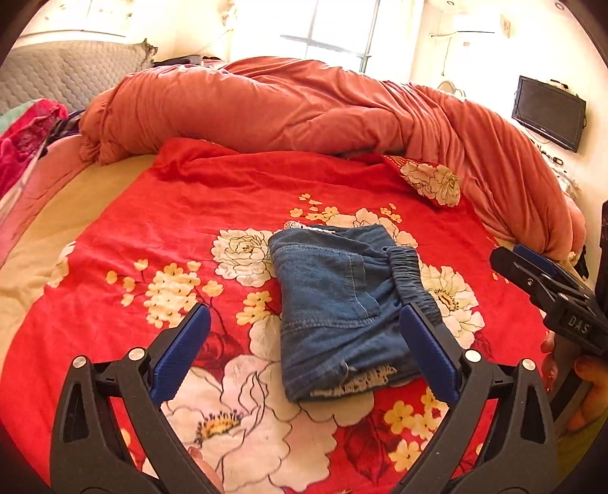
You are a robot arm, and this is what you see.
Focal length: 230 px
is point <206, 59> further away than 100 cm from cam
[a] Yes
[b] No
[a] Yes

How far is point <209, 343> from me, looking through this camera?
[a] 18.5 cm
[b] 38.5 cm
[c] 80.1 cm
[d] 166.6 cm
[a] 18.5 cm

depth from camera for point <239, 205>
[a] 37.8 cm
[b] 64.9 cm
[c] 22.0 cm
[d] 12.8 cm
[a] 37.8 cm

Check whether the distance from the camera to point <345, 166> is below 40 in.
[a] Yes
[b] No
[a] Yes

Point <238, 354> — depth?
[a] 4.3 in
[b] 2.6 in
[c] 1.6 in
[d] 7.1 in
[d] 7.1 in

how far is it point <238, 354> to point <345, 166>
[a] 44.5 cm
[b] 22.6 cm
[a] 44.5 cm

